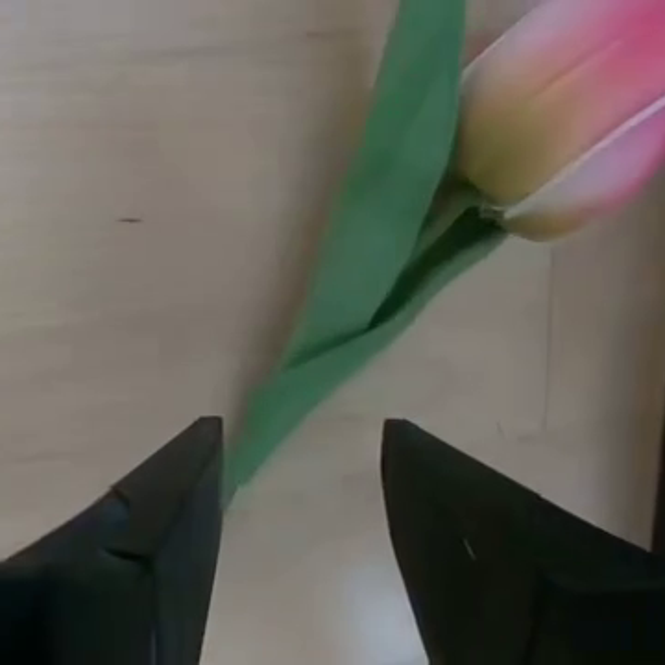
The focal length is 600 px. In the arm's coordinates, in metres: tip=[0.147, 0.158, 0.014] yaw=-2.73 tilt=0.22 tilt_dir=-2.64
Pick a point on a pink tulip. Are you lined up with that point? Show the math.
Pink tulip: at (590, 91)
Going straight down, the gripper lands at: (274, 381)
Offset right in the image ≈ 0.048 m
Offset up in the image ≈ 0.060 m
Image right, in the arm's axes = (cos(yaw), sin(yaw)) = (cos(-2.73), sin(-2.73)) = (-0.916, -0.400)
Image up, in the arm's axes = (-sin(yaw), cos(yaw)) = (0.400, -0.916)
Move = offset right · image right + offset up · image up = 0.048 · (-0.916, -0.400) + 0.060 · (0.400, -0.916) = (-0.020, -0.074) m
Goal = tip + move = (0.147, 0.158) + (-0.020, -0.074) = (0.127, 0.084) m
Distance to move = √((-0.020)² + (-0.074)²) = 0.077 m
Lined up (within 0.02 m)? 0.077 ≥ 0.02, so no
